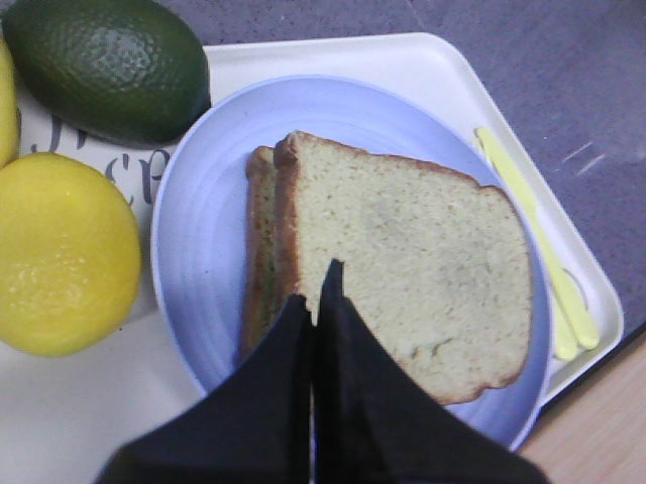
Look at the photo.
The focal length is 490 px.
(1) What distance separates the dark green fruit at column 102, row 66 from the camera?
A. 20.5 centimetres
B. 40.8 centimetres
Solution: A.
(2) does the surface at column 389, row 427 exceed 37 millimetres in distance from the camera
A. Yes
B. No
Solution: A.
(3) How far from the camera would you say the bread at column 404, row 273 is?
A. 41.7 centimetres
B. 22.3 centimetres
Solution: B.
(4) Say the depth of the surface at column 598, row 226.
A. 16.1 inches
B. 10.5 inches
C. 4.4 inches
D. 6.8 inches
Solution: A.
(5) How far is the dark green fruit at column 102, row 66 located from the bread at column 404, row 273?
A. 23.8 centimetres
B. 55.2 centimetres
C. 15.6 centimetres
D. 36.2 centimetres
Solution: C.
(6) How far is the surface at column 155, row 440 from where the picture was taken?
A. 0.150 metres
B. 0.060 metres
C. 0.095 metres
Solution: B.
